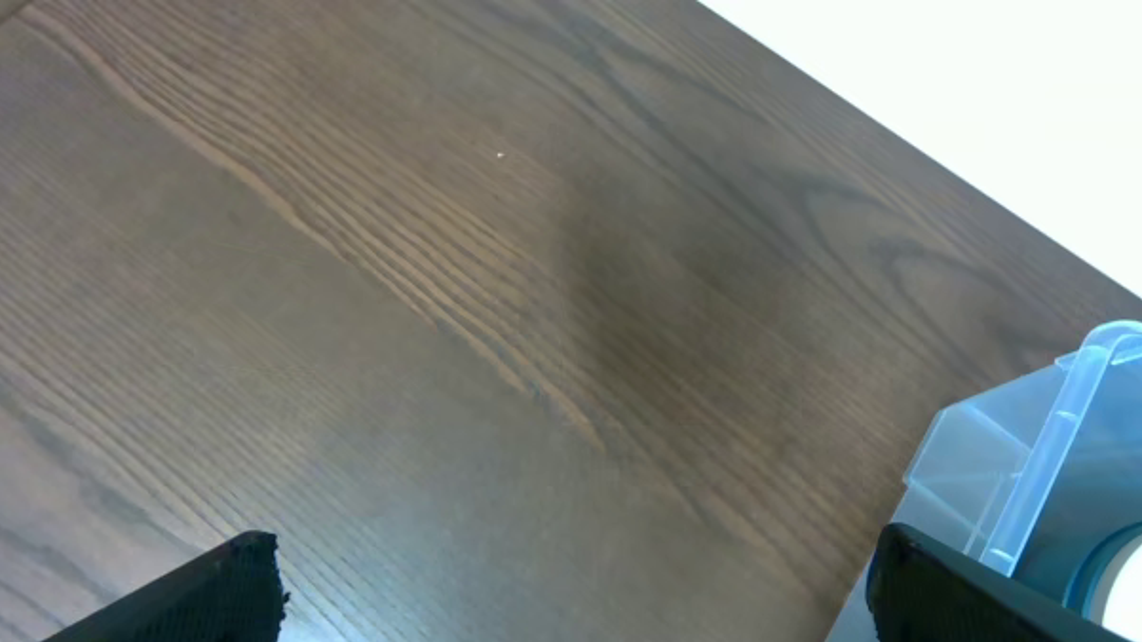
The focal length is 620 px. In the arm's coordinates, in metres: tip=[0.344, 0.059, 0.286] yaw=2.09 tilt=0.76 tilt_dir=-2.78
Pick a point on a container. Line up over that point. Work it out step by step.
Container: at (1038, 472)
Spot straight below the gripper: (486, 536)
Gap right in the picture ≈ 0.253 m
Gap up in the picture ≈ 0.032 m
Picture right, in the arm's axes = (cos(yaw), sin(yaw)) = (cos(2.09), sin(2.09)) = (-0.496, 0.868)
Picture up, in the arm's axes = (-sin(yaw), cos(yaw)) = (-0.868, -0.496)
Move = gap right × picture right + gap up × picture up = 0.253 × (-0.496, 0.868) + 0.032 × (-0.868, -0.496) = (-0.153, 0.204) m
New position = tip + move = (0.344, 0.059) + (-0.153, 0.204) = (0.191, 0.263) m
Distance to move = √((-0.153)² + 0.204²) = 0.255 m
Lined up already (within 0.02 m)? 0.255 ≥ 0.02, so no
